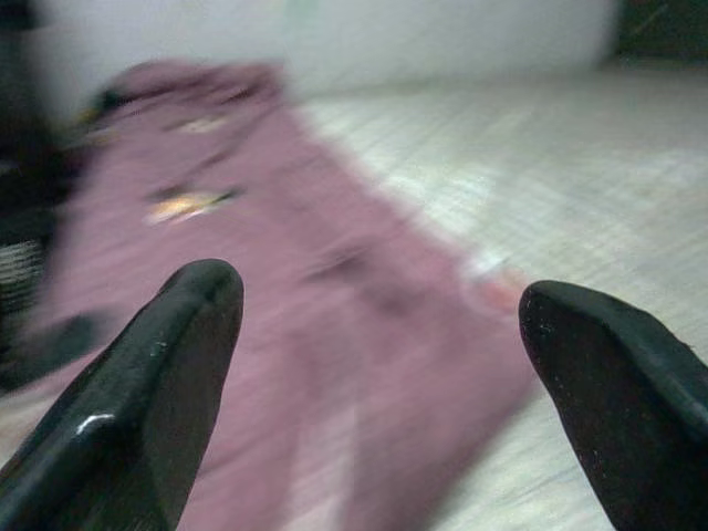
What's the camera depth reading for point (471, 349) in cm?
32.2
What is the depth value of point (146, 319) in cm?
7.0
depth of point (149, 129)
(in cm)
93.5
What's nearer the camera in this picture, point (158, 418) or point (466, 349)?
point (158, 418)
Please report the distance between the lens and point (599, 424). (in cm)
7.3
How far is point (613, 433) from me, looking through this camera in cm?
7.0
